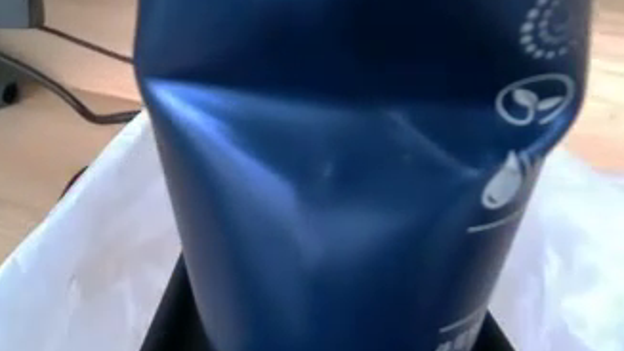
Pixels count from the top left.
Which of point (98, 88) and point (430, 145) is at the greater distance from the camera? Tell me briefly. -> That would be point (98, 88).
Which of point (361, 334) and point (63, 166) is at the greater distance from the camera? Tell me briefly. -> That would be point (63, 166).
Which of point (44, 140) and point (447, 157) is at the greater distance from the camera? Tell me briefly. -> That would be point (44, 140).
